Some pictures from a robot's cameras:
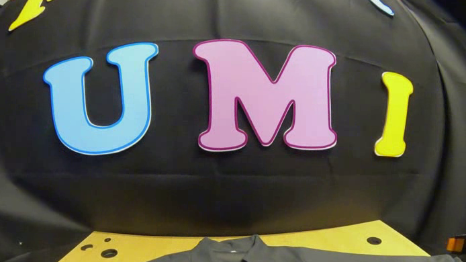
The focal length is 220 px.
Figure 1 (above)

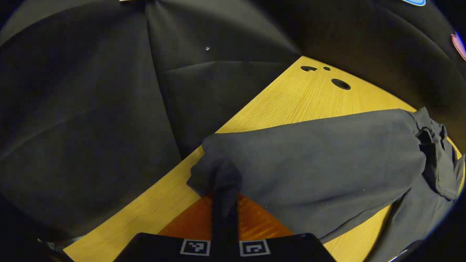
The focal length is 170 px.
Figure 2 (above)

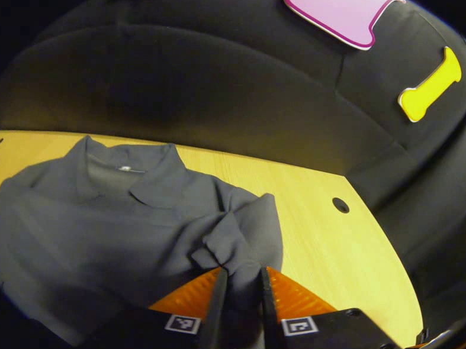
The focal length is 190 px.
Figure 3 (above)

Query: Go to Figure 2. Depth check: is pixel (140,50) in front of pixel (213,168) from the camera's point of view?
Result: nope
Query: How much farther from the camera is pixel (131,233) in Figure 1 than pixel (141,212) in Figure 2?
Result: 439 mm
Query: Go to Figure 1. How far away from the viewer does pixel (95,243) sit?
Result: 490 mm
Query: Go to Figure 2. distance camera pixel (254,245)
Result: 67 mm
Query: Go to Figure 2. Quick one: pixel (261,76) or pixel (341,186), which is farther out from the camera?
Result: pixel (261,76)
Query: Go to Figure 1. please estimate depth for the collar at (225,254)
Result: 476 mm
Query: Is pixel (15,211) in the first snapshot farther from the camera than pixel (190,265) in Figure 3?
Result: yep
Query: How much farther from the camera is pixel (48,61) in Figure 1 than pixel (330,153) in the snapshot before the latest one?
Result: 237 mm
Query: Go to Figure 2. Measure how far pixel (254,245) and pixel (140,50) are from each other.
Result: 473 mm
